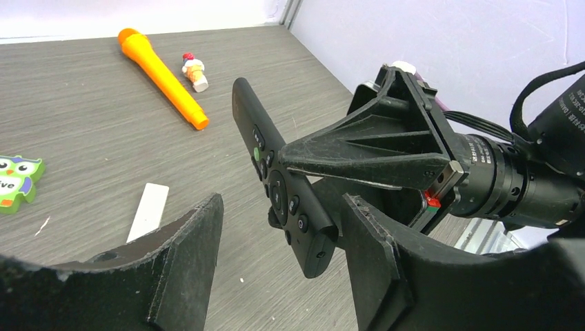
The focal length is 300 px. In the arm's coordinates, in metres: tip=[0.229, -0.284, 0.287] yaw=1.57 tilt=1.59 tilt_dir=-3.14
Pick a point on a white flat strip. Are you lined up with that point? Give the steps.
White flat strip: at (148, 210)
Going straight down, the gripper lands at: (286, 202)
Offset right in the picture ≈ -0.094 m
Offset up in the picture ≈ 0.121 m (measured in the arm's xy plane; from this camera angle, the point appears below the landing spot)
Picture right, in the arm's axes = (cos(yaw), sin(yaw)) = (cos(1.57), sin(1.57)) = (0.001, 1.000)
Picture up, in the arm's axes = (-sin(yaw), cos(yaw)) = (-1.000, 0.001)
Move = offset right · picture right + offset up · picture up = -0.094 · (0.001, 1.000) + 0.121 · (-1.000, 0.001) = (-0.121, -0.094) m
Goal = tip + move = (0.229, -0.284) + (-0.121, -0.094) = (0.108, -0.378) m
Length of the move = √((-0.121)² + (-0.094)²) = 0.153 m
Lined up (within 0.02 m)? 0.153 ≥ 0.02, so no
